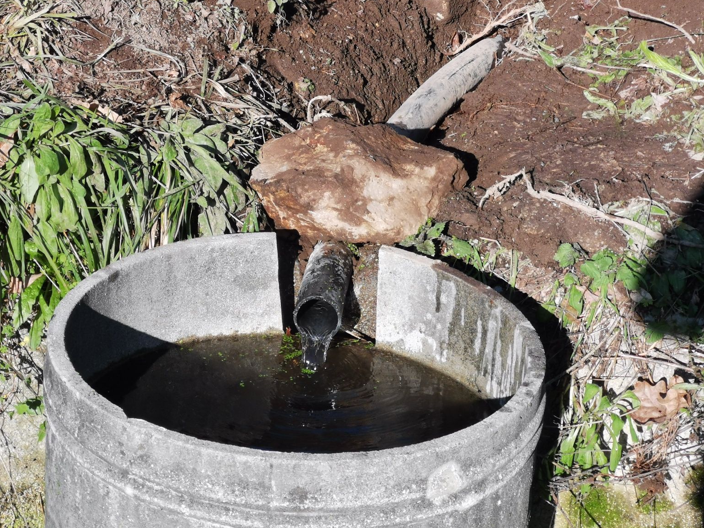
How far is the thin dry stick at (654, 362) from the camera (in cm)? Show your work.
Edges: (602, 356), (696, 370)
Real size ≈ 32.6 cm
Size in the image = sqrt((696 - 602)^2 + (370 - 356)^2) = 95 px
Focal length ≈ 790 px
Depth = focal length * real size / size in the image = 790 * 32.6 / 95 = 271.1 cm
